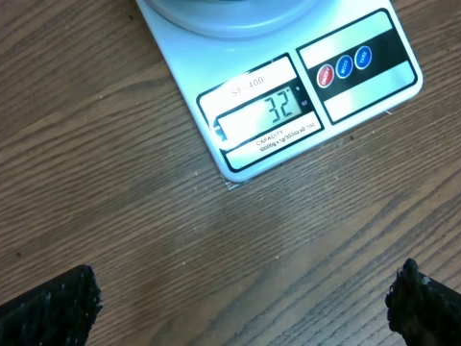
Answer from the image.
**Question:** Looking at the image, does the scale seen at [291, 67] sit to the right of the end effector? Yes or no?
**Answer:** yes

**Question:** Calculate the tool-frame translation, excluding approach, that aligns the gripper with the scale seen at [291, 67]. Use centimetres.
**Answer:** It's 2.7 cm right and 4.5 cm up in the gripper's frame.

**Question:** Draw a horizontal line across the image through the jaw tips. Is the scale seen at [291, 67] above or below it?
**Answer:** In the image, the scale seen at [291, 67] is above the jaw tips.

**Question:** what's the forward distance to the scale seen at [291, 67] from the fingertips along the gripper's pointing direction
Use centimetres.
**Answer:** I'd say 14.3 cm.

